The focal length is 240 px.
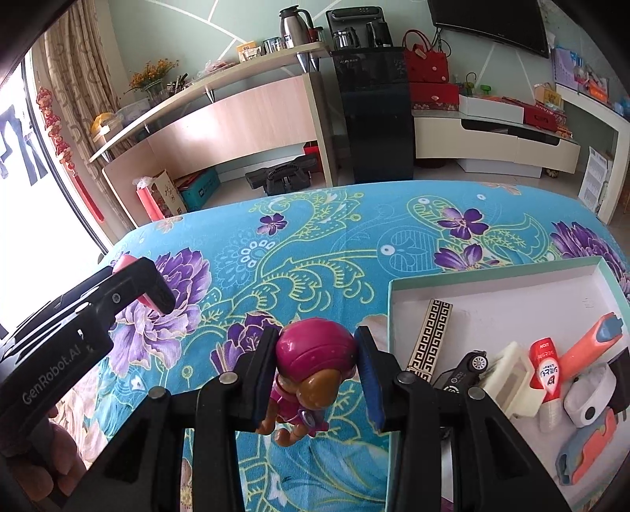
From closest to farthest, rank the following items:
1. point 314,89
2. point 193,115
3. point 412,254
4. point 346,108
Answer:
point 412,254, point 314,89, point 346,108, point 193,115

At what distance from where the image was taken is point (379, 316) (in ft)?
0.666

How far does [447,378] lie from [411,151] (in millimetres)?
1184

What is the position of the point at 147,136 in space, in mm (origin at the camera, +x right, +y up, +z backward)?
(-1166, 940, -1197)

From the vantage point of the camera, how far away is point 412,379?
74 millimetres

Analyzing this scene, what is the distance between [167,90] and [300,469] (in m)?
1.853

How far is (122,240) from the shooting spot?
454 mm

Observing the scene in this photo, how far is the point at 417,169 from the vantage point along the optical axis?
1.191 meters

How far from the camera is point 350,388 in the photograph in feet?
0.543

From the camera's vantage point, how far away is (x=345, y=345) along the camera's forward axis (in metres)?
0.099

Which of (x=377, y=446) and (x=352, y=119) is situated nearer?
(x=377, y=446)

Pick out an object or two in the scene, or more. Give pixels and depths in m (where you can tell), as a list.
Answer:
- white tray [512, 284]: 0.173 m
- magenta helmet [311, 366]: 0.092 m
- red tube [545, 368]
- patterned stick [430, 339]: 0.160 m
- toy car [465, 372]: 0.121 m

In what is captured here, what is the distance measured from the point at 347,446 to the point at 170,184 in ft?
5.082

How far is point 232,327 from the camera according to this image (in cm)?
22.7

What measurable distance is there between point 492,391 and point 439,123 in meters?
1.230

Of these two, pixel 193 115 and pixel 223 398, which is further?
pixel 193 115

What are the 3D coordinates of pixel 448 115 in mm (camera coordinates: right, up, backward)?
(686, 795, -900)

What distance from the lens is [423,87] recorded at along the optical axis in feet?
2.969
